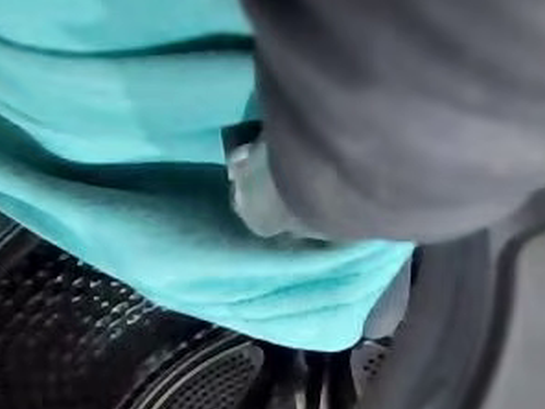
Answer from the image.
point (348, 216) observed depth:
9.0 cm
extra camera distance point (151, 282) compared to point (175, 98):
5.0 cm
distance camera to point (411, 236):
8.8 cm
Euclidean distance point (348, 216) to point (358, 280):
4.9 cm
